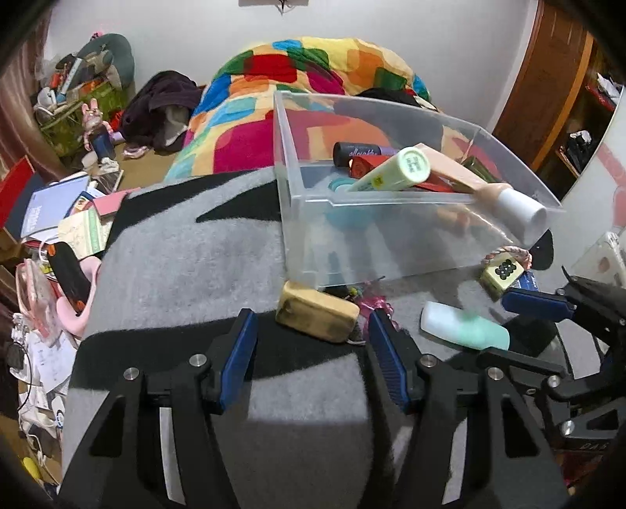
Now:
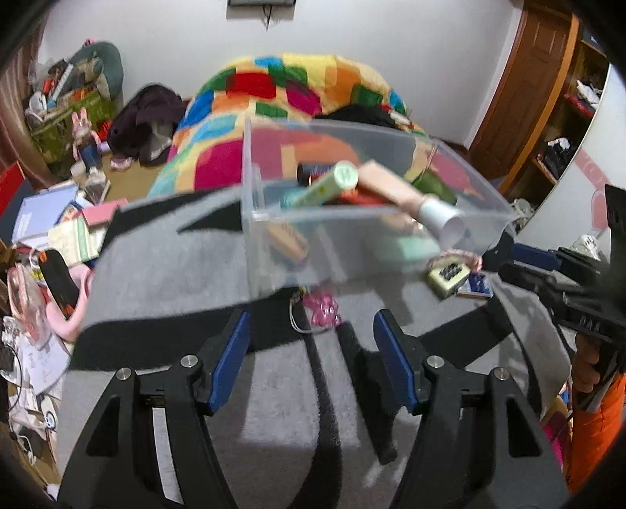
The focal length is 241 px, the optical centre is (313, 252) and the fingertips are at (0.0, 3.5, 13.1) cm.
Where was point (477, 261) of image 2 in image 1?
[528, 258]
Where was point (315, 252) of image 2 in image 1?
[367, 244]
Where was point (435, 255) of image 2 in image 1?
[493, 251]
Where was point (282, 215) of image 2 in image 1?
[340, 197]
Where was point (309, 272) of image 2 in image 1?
[360, 268]
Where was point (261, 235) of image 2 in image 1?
[310, 220]
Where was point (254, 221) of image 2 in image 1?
[307, 201]
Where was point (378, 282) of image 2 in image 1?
[432, 281]
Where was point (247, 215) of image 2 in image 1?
[298, 194]
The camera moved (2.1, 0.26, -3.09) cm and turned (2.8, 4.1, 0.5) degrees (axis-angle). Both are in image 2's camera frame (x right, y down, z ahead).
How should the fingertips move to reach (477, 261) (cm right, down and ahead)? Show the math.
Same point in image 1: (528, 258)
Lens distortion: too large to triangulate
Estimated depth ≈ 19.5 cm
Right of the camera ≈ 16.0 cm
Down from the camera ≈ 0.9 cm
From the fingertips = (right, down, depth) - fingertips = (16.0, 0.9, 19.5) - (0.0, 3.5, 13.1) = (16.0, -2.6, 6.4) cm
If I closed now, would that point be between the fingertips? no
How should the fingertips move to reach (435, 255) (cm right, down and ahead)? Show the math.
Same point in image 1: (493, 251)
Lens distortion: too large to triangulate
Estimated depth ≈ 18.4 cm
Right of the camera ≈ 10.3 cm
Down from the camera ≈ 0.3 cm
From the fingertips = (right, down, depth) - fingertips = (10.3, 0.3, 18.4) - (0.0, 3.5, 13.1) = (10.3, -3.2, 5.3) cm
If I closed now, would that point be between the fingertips? no
